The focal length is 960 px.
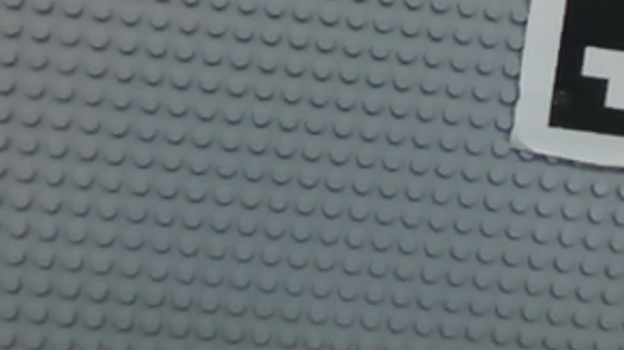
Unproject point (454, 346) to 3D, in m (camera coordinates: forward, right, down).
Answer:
(0.288, 0.043, 0.051)

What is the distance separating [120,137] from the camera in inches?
10.80

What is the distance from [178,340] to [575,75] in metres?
0.14

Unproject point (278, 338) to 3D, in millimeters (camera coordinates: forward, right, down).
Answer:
(282, -10, 48)

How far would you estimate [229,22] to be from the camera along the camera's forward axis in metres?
0.28

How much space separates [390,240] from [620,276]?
72mm

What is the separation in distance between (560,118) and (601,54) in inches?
0.88

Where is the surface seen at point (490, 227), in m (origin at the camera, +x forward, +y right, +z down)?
(0.285, 0.053, 0.016)

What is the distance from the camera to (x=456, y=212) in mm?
286

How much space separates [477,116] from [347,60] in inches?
1.65

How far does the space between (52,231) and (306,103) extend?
0.08 m

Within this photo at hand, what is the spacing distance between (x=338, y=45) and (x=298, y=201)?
0.05 m

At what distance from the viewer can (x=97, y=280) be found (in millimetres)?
276

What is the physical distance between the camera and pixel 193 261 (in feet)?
0.92

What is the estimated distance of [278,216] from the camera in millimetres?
281

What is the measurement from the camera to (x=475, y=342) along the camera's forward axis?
11.36 inches

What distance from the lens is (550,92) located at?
0.28 m

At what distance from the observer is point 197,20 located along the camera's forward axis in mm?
274
